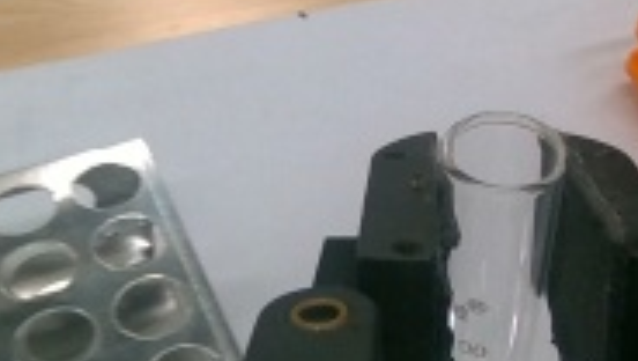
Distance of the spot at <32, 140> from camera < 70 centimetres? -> yes
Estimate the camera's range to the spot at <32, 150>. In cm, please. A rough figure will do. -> 34 centimetres
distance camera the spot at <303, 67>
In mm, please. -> 384 millimetres
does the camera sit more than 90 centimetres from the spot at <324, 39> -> no
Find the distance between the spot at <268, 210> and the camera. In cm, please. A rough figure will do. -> 32 centimetres
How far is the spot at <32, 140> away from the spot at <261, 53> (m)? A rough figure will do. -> 0.12 metres
